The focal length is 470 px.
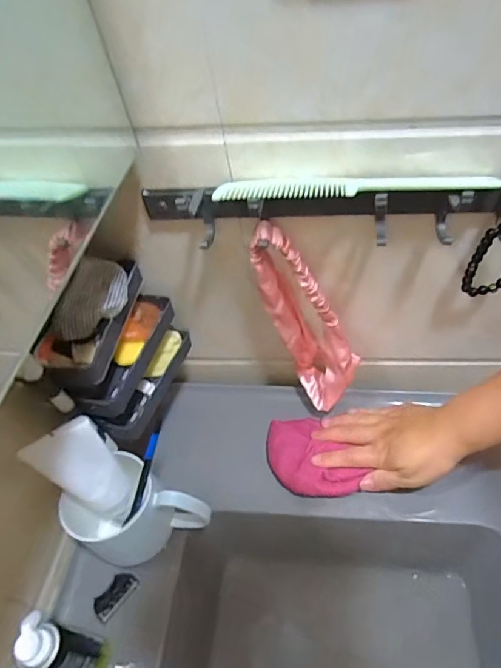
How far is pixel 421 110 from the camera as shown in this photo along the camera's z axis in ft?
1.030

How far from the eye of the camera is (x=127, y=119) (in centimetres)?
35.5

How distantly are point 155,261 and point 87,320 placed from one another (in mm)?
99

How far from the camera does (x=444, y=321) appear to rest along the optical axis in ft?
1.585

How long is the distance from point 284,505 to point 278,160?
35.1 cm

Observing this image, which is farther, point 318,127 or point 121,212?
point 121,212

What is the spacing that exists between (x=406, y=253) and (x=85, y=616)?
45.0cm

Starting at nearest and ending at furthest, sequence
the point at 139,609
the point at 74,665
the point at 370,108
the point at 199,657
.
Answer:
the point at 370,108
the point at 74,665
the point at 139,609
the point at 199,657

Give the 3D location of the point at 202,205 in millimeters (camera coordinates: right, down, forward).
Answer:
(-38, -111, 399)

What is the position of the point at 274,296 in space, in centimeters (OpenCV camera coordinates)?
(2.6, -3.7, 44.6)

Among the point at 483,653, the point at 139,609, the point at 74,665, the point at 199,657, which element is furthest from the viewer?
the point at 199,657

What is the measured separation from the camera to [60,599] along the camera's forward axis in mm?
472

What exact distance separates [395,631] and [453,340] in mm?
405

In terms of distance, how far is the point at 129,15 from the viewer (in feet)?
0.989

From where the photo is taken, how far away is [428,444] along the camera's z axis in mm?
445

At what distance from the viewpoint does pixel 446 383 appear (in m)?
0.568

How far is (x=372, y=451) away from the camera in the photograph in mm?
481

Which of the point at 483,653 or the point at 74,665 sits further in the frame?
the point at 483,653

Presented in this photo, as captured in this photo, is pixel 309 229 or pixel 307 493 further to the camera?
pixel 307 493

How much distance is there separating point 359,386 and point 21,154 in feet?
1.435

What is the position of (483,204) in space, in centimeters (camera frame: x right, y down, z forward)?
(19.3, -10.7, 35.9)

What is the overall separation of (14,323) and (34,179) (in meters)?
0.239

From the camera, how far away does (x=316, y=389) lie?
53.7 centimetres
